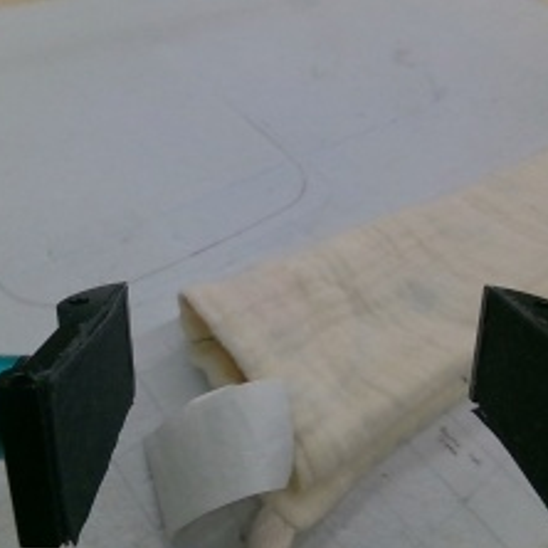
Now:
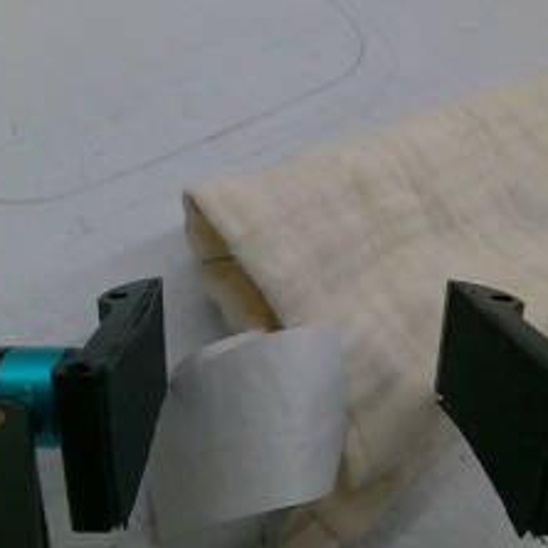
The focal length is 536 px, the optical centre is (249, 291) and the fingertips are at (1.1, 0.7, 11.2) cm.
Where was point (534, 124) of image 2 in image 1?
[425, 237]
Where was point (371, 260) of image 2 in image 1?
[310, 335]
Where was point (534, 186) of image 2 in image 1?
[425, 280]
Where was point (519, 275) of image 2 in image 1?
[415, 342]
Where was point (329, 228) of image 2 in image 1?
[280, 314]
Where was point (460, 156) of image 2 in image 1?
[372, 261]
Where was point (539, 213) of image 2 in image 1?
[429, 298]
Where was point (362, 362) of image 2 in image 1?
[304, 403]
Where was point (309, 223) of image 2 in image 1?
[266, 311]
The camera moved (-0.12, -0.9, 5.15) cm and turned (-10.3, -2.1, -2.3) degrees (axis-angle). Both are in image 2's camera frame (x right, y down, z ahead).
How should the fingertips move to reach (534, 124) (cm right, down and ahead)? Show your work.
In image 1: (425, 237)
Lens distortion: small
Corrected for the turn = (425, 237) rotated by (10.3, 2.1, 2.3) degrees = (458, 143)
Disparity in x = 458 - 534 = -76 px
Pixels from centre = 458 - 249 = 209 px
Depth = (focal length × move right - pixels from centre × move ahead) / disparity = (536 × (-0.12) - 209 × 5.15) / (-76) = (-64.32 - 1076.35) / (-76) = -1140.67 / (-76) = 15.0 cm
Right of the camera = (x - centre x) × depth / focal length = (534 - 249) × 15.0 / 536 = 8.0 cm
Down from the camera = (y - centre y) × depth / focal length = (124 - 291) × 15.0 / 536 = -4.7 cm
Offset = (right, down, depth) - fingertips = (8.0, -4.7, 15.0) - (1.1, 0.7, 11.2) = (6.9, -5.4, 3.8) cm
Between the fingers? no
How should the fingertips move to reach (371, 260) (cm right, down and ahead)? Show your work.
In image 1: (310, 335)
Lens distortion: small
Corrected for the turn = (310, 335) rotated by (10.3, 2.1, 2.3) degrees = (330, 241)
Disparity in x = 330 - 371 = -41 px
Pixels from centre = 330 - 249 = 81 px
Depth = (focal length × move right - pixels from centre × move ahead) / disparity = (536 × (-0.12) - 81 × 5.15) / (-41) = (-64.32 - 417.15) / (-41) = -481.47 / (-41) = 11.7 cm
Right of the camera = (x - centre x) × depth / focal length = (371 - 249) × 11.7 / 536 = 2.7 cm
Down from the camera = (y - centre y) × depth / focal length = (260 - 291) × 11.7 / 536 = -0.7 cm
Offset = (right, down, depth) - fingertips = (2.7, -0.7, 11.7) - (1.1, 0.7, 11.2) = (1.6, -1.4, 0.5) cm
Between the fingers? maybe
